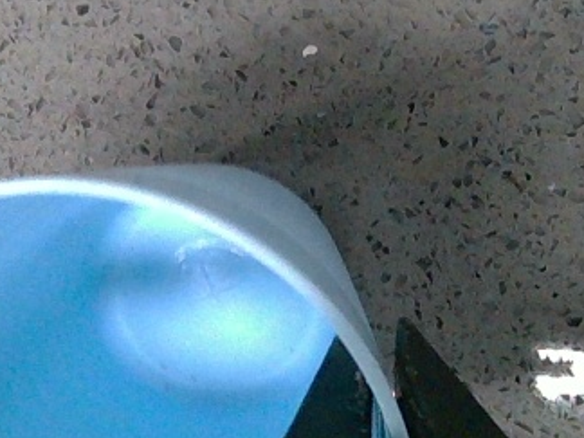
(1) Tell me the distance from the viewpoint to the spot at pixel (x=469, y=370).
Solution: Around 15.2 cm
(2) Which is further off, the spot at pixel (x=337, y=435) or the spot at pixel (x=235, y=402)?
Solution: The spot at pixel (x=235, y=402)
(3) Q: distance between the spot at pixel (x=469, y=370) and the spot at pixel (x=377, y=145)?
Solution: Around 5.1 cm
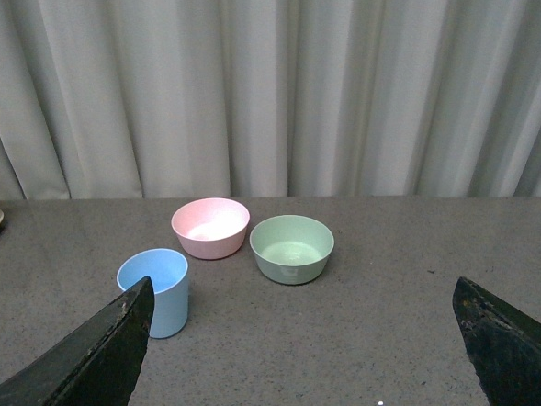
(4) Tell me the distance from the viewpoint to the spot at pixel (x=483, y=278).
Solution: Around 51.4 cm
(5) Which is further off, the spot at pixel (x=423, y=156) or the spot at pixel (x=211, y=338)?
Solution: The spot at pixel (x=423, y=156)
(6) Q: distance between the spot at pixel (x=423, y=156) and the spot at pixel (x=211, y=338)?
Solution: Around 54.3 cm
